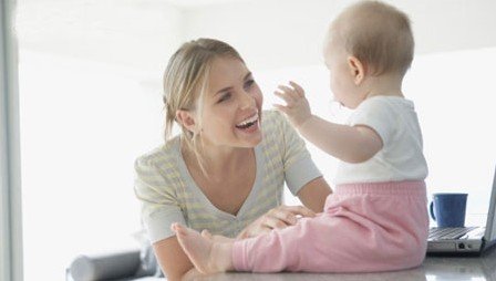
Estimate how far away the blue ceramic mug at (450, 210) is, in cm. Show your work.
Edges: (429, 209), (466, 209)
True size ≈ 8.1 cm
Size in pixels = 466 - 429 = 37 px
Focal length ≈ 740 px
Depth = focal length · true size / size in pixels = 740 · 8.1 / 37 = 162.0 cm
